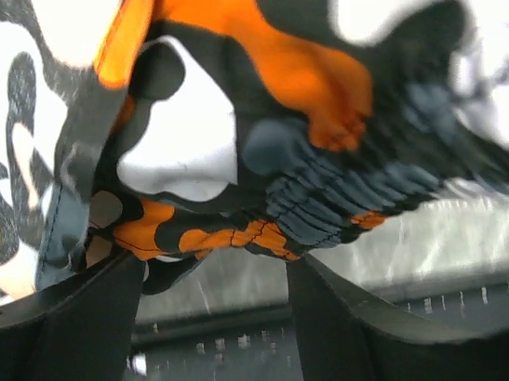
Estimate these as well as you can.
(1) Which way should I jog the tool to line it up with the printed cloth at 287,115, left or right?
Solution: Pretty sure it's right.
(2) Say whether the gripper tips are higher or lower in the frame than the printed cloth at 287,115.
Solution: The gripper tips are lower in the frame.
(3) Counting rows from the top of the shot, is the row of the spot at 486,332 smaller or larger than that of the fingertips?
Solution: The row number is larger for the spot at 486,332.
